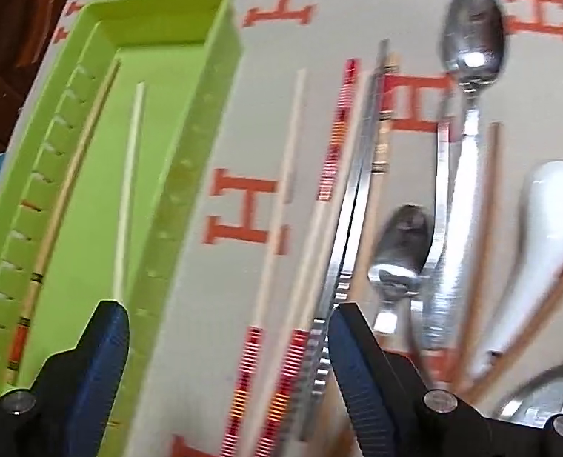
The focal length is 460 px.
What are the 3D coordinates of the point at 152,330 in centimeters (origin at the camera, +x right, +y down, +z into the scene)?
(-6.8, 5.6, 23.3)

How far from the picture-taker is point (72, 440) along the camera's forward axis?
0.07m

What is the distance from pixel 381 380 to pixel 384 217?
0.15 m

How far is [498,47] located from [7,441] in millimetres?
273

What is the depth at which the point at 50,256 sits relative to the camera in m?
0.27

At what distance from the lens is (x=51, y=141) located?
0.27 metres

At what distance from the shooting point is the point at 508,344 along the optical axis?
7.43 inches

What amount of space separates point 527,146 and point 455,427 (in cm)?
19.3

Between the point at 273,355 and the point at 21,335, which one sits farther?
the point at 21,335

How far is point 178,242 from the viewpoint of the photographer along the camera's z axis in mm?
244

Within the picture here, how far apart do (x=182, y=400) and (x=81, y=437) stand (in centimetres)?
16.3

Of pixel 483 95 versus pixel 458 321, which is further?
pixel 483 95

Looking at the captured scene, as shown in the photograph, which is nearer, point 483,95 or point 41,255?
point 483,95

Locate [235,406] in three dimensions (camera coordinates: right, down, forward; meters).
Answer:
(-0.021, 0.090, 0.217)

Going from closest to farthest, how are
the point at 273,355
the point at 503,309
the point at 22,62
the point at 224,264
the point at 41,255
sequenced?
the point at 503,309 → the point at 273,355 → the point at 224,264 → the point at 41,255 → the point at 22,62

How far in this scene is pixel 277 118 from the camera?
25.9 centimetres

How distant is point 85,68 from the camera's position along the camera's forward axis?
11.13 inches

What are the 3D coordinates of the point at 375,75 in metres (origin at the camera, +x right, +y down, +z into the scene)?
(0.056, -0.087, 0.250)

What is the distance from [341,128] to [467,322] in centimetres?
12.3

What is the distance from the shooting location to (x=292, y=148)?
0.818ft

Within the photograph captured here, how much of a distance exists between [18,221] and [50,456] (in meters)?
0.23

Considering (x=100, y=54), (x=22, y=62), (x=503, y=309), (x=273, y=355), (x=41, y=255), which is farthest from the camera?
(x=22, y=62)

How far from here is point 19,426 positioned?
64 mm
